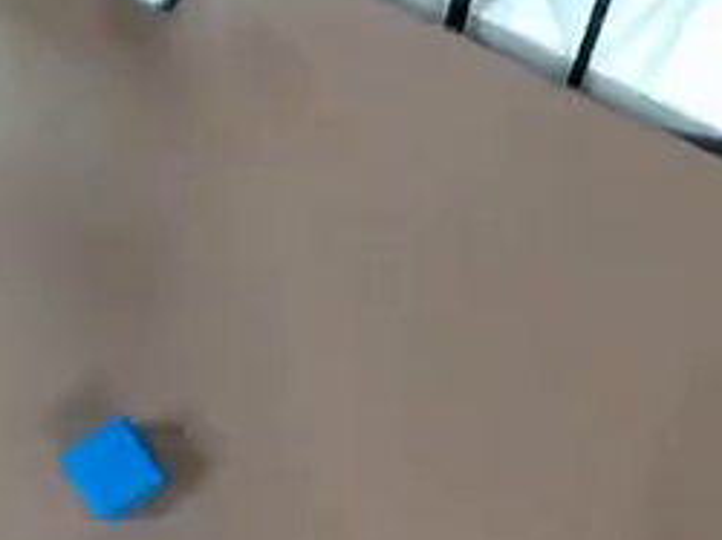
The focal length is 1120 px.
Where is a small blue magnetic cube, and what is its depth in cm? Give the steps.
Pixel: (111, 469)
Endpoints: (92, 434), (137, 508)
Size in pixels = sqrt((137 - 92)**2 + (508 - 434)**2) = 87 px
True size ~ 2.4 cm
Depth = focal length * true size / size in pixels = 1120 * 2.4 / 87 = 30.9 cm
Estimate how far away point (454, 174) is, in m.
0.34
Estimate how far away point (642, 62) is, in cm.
36.7
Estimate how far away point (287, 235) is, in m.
0.33
